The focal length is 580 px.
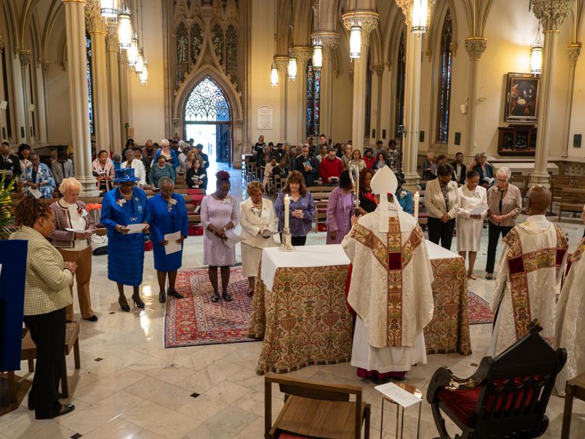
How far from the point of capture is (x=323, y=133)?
66.4ft

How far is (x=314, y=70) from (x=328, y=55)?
21.3 ft

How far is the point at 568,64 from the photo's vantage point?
650 inches

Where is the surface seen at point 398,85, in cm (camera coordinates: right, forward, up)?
(408, 2225, 518)

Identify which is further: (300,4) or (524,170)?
(300,4)

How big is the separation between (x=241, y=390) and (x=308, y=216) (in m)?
2.70

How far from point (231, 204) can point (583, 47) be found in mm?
13501

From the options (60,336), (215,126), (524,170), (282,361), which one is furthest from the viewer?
(215,126)

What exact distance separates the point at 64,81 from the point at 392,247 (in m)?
25.0

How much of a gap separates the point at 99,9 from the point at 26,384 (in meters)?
11.4

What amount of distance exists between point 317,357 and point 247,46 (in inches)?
840

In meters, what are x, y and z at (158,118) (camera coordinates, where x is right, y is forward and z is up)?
(-5.63, 24.34, 4.26)

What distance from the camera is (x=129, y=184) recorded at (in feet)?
21.2

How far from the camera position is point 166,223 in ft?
22.1

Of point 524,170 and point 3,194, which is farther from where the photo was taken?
point 524,170

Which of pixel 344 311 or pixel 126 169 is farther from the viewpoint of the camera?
pixel 126 169

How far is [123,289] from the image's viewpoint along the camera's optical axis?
23.9ft

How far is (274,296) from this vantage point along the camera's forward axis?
4954mm

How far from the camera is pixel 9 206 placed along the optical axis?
4.90 meters

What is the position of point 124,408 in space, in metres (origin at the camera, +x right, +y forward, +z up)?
(-1.31, 4.51, -1.47)

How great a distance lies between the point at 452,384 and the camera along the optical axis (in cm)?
341

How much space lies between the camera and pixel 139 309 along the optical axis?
6.80 meters

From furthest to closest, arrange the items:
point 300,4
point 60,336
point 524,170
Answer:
point 300,4
point 524,170
point 60,336
